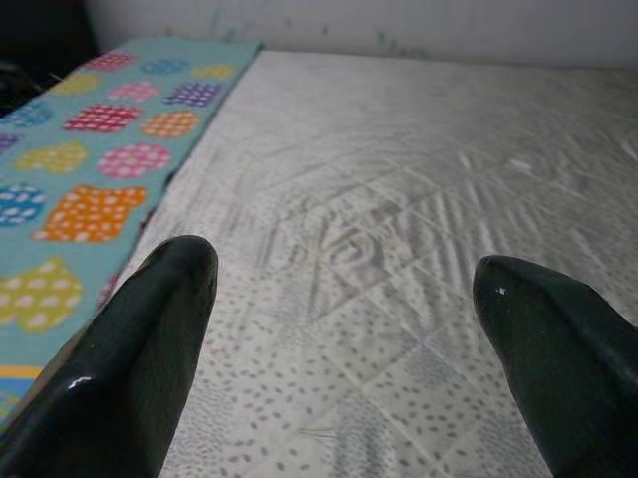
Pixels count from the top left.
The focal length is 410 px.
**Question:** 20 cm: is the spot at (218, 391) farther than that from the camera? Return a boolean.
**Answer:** true

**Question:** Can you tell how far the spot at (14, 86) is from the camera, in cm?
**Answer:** It's about 106.7 cm away.

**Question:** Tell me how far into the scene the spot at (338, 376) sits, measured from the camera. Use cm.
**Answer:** 42.7 cm, roughly.

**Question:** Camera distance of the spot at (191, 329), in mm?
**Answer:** Looks like 84 mm.

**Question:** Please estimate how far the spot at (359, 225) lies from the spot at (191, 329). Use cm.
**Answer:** Straight line: 54.8 cm.

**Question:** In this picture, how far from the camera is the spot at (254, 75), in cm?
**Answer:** Around 110.8 cm.

